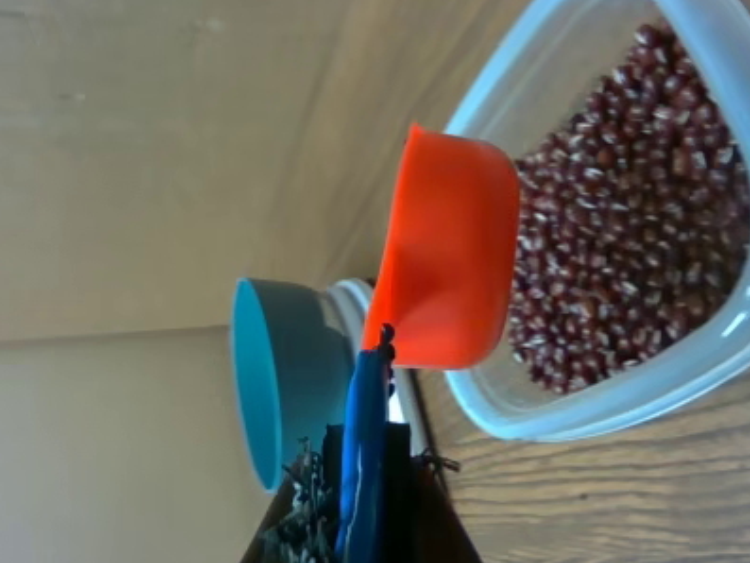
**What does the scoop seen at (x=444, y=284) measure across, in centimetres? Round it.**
3 centimetres

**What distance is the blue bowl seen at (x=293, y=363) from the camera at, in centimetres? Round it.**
42 centimetres

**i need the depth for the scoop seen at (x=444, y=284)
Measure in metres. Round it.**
0.14 metres

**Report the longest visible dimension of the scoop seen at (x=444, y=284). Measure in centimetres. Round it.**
6 centimetres

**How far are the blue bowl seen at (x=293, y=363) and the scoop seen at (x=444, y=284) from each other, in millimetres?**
297 millimetres

